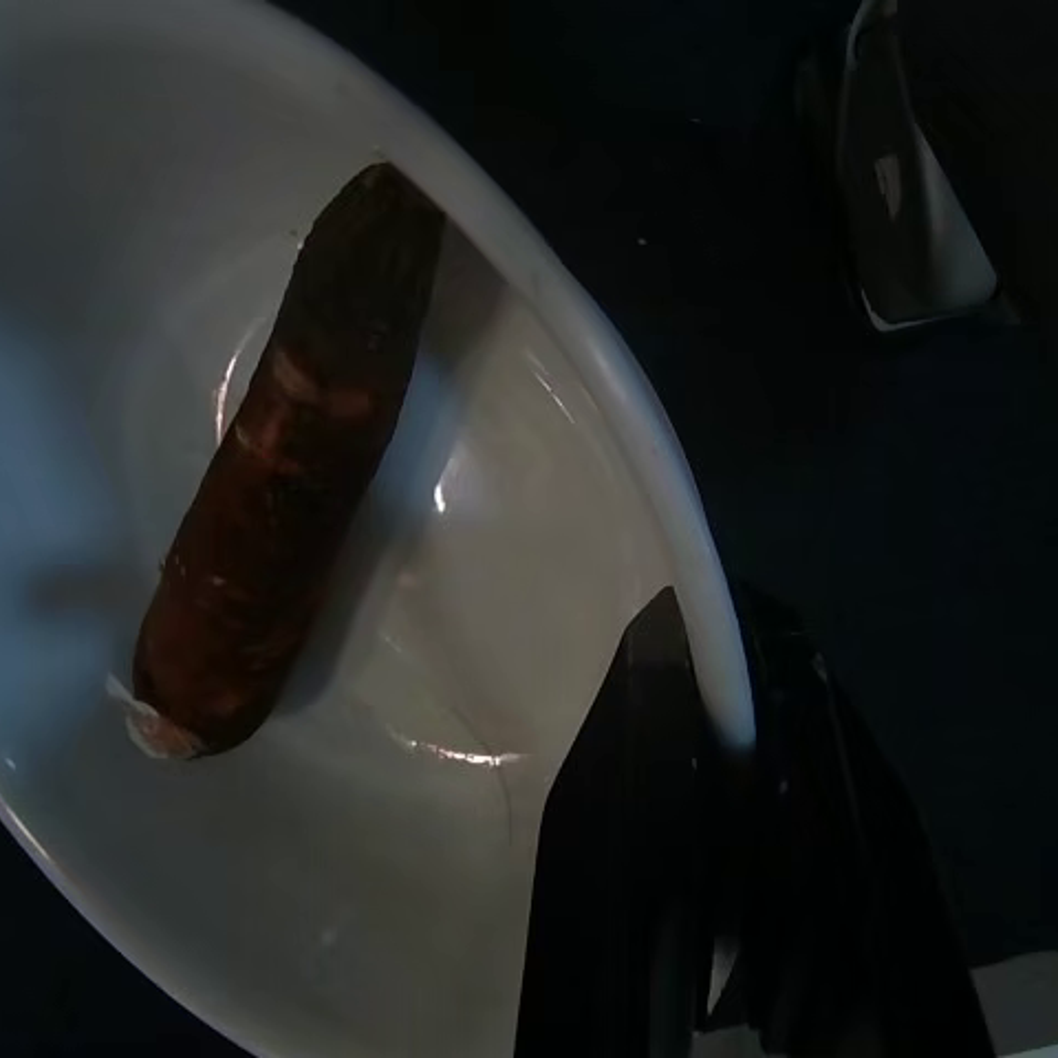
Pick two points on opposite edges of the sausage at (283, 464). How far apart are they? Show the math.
Real span: about 2.0 cm
Edge pixels: (223, 438), (360, 498)
Apparent span = sqrt((360 - 223)^2 + (498 - 438)^2) = 150 px
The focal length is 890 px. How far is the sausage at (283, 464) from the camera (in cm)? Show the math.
Depth = focal length * real span / apparent span = 890 * 2.0 / 150 = 11.9 cm
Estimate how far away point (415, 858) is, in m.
0.147
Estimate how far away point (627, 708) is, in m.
0.072
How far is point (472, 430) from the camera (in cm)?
12.7
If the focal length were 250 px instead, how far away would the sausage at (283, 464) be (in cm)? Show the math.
Depth = focal length * real span / apparent span = 250 * 2.0 / 150 = 3.3 cm
